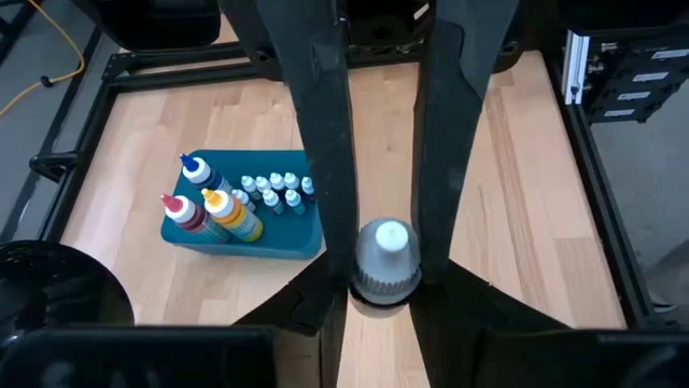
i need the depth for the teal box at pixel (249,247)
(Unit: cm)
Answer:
39.9
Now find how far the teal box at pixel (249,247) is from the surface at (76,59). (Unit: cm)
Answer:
242.0
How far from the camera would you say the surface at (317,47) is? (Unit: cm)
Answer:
7.5
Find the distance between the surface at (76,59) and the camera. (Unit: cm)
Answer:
207.0
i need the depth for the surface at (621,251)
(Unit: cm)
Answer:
37.5
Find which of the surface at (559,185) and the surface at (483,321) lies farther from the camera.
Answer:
surface at (559,185)
